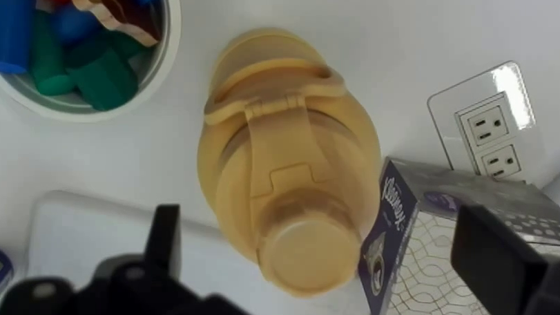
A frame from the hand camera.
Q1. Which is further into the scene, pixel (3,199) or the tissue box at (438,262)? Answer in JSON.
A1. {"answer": "pixel (3,199)"}

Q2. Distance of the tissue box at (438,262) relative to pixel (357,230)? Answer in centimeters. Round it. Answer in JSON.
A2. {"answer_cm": 21}

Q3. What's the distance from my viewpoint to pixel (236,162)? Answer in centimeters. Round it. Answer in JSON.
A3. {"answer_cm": 19}

